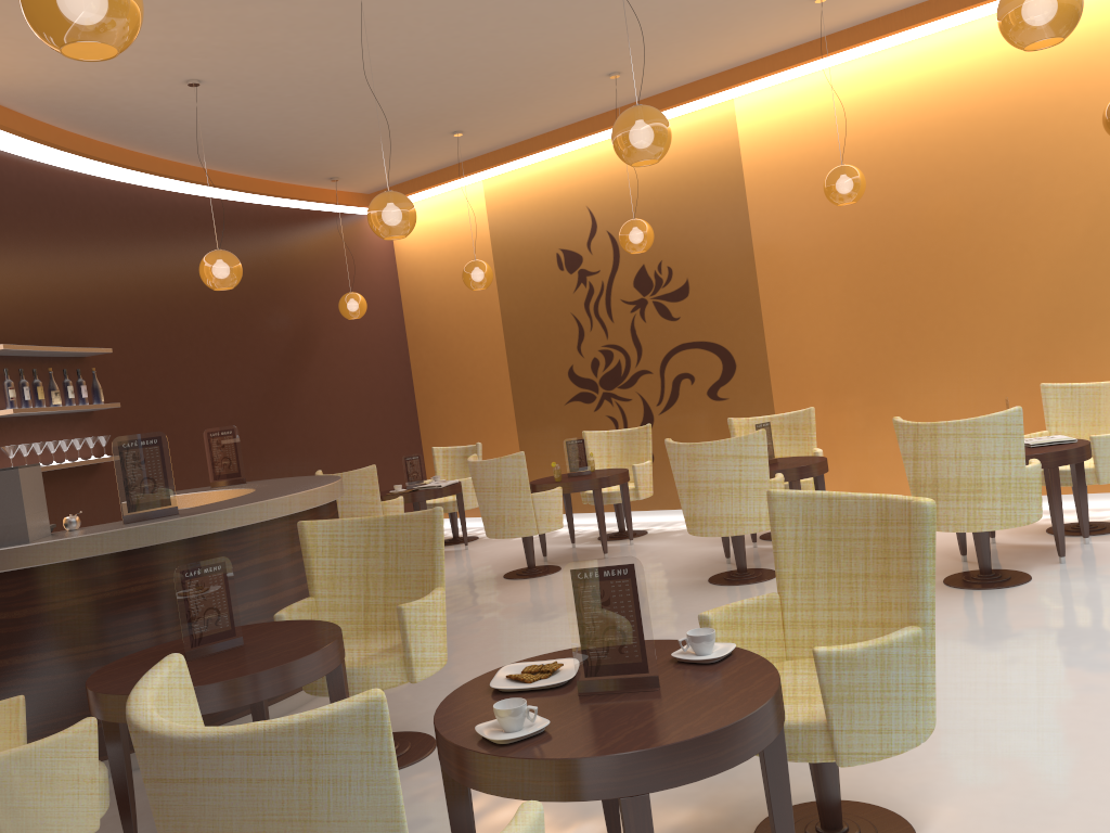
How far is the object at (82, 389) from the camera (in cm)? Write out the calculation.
Endpoints: (80, 368), (83, 405)
True size: about 29.0 cm
Size in pixels = sqrt((83 - 80)^2 + (405 - 368)^2) = 37 px
Focal length: about 960 px
Distance = focal length * true size / size in pixels = 960 * 29.0 / 37 = 752.4 cm
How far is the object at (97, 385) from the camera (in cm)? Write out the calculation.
Endpoints: (95, 368), (97, 404)
True size: about 29.1 cm
Size in pixels = sqrt((97 - 95)^2 + (404 - 368)^2) = 36 px
Distance = focal length * true size / size in pixels = 960 * 29.1 / 36 = 776.0 cm
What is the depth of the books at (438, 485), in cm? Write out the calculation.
Endpoints: (417, 485), (458, 483)
True size: about 40.2 cm
Size in pixels = sqrt((458 - 417)^2 + (485 - 483)^2) = 41 px
Distance = focal length * true size / size in pixels = 960 * 40.2 / 41 = 941.3 cm
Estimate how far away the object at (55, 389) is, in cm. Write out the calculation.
Endpoints: (51, 368), (53, 407)
True size: about 29.5 cm
Size in pixels = sqrt((53 - 51)^2 + (407 - 368)^2) = 39 px
Distance = focal length * true size / size in pixels = 960 * 29.5 / 39 = 726.2 cm
